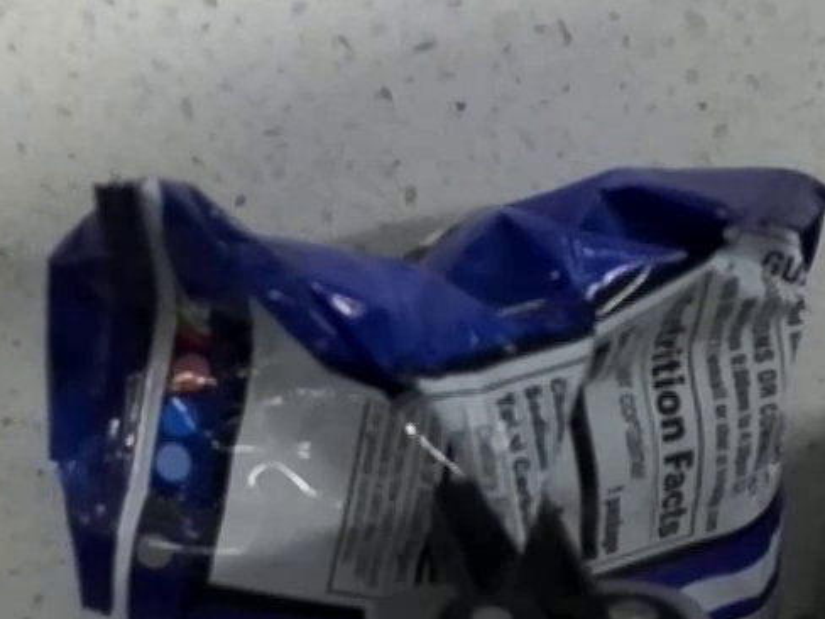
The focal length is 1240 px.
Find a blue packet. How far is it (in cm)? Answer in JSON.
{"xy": [553, 359], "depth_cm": 15.9}
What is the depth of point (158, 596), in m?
0.166
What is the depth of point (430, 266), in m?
0.169
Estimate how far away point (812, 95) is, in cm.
19.8
